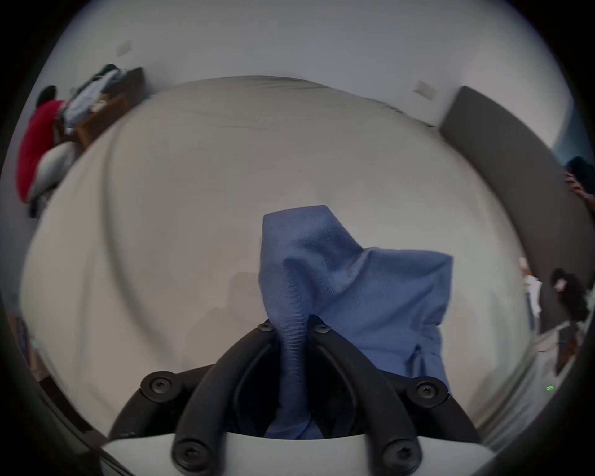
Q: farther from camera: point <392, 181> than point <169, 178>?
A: Yes.
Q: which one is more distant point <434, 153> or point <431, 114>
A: point <431, 114>
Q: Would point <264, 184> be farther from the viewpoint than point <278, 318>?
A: Yes.
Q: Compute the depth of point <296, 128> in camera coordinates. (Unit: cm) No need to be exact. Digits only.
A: 40
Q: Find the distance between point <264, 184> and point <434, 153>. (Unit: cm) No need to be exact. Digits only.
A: 76
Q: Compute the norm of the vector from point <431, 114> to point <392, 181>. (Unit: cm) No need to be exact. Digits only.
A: 126
